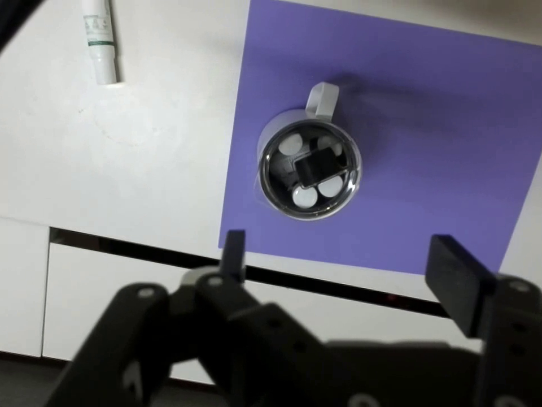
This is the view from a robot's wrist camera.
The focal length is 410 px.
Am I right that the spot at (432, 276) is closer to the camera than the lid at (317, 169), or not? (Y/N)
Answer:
Y
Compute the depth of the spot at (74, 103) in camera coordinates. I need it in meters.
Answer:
The camera is 0.411 m from the spot at (74, 103).
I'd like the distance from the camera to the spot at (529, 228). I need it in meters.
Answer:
It's roughly 0.474 m from the lens.
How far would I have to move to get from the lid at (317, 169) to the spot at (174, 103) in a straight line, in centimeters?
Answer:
My estimate is 16.8 cm.
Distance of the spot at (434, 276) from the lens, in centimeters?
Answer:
Roughly 16.1 cm from the viewpoint.
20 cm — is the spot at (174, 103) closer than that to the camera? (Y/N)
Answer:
N
